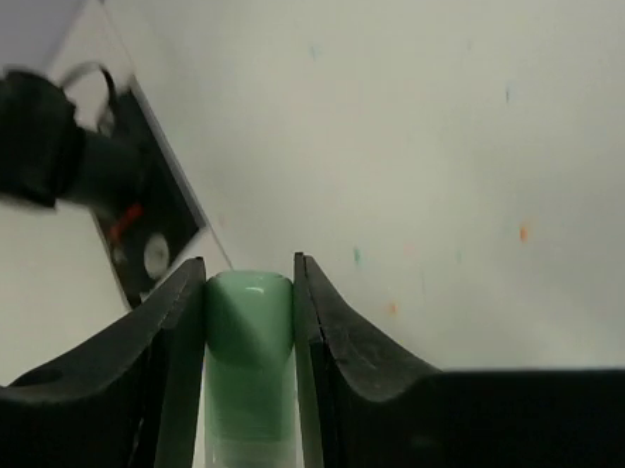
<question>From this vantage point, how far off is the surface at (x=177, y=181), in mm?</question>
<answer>417</answer>
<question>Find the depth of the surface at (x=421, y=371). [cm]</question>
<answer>8</answer>
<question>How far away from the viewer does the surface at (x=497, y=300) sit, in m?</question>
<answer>0.25</answer>
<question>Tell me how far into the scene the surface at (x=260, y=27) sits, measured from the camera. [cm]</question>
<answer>40</answer>
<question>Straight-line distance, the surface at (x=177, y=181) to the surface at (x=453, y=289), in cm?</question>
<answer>24</answer>
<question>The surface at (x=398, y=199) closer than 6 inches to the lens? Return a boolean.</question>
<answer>false</answer>
